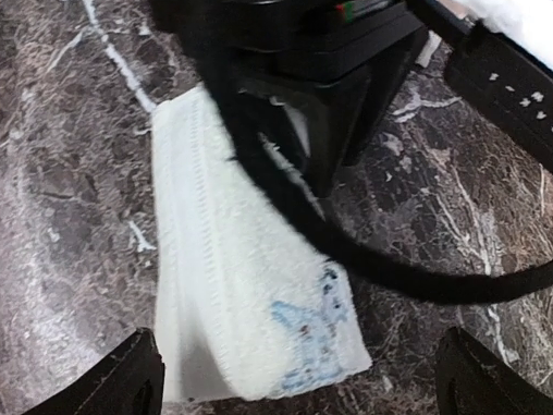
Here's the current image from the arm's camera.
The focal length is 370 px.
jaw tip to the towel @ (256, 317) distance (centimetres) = 2.2
